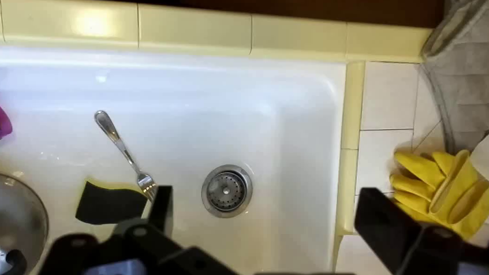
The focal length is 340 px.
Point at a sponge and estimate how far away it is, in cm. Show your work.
Pixel: (110, 203)
Edge pixels: (80, 200), (142, 212)
Size in pixels = √((142 − 80)² + (212 − 200)²) = 63 px
Physical size ≈ 11.6 cm
Depth = focal length × physical size ÷ size in pixels = 340 × 11.6 ÷ 63 = 62.6 cm
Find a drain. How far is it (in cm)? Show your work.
Pixel: (226, 190)
Edge pixels: (226, 165), (226, 217)
Size in pixels = 217 − 165 = 52 px
Physical size ≈ 11.1 cm
Depth = focal length × physical size ÷ size in pixels = 340 × 11.1 ÷ 52 = 72.6 cm
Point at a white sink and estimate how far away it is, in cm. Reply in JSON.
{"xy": [308, 148], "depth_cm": 64.3}
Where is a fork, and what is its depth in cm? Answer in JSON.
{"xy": [121, 147], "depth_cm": 62.9}
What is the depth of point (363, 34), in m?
0.521
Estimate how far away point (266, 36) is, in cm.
47.9
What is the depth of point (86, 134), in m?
0.609
